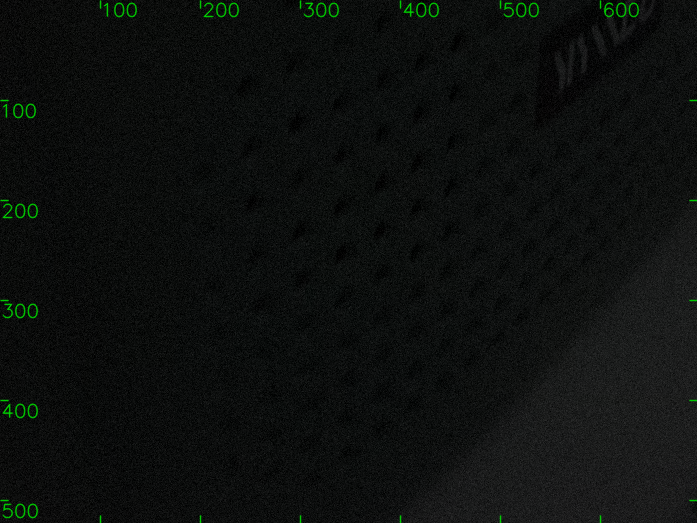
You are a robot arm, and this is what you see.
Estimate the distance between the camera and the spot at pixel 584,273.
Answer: 284mm, roughly.
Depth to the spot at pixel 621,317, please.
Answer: 327mm from the camera.
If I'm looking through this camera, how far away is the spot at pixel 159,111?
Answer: I'd estimate 145mm.
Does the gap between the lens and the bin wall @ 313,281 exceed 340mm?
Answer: No
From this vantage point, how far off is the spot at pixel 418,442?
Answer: That's 245mm.
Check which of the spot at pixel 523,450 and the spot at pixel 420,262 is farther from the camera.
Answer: My answer is the spot at pixel 523,450.
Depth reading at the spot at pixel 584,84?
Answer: That's 239mm.
